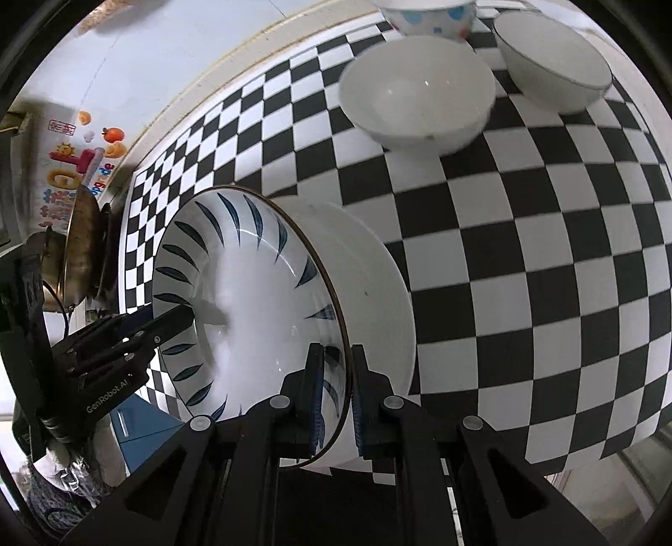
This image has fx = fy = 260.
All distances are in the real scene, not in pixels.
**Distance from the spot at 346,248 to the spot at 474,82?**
7.5 inches

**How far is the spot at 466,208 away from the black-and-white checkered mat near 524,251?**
2.1 inches

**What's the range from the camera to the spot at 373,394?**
3.3 inches

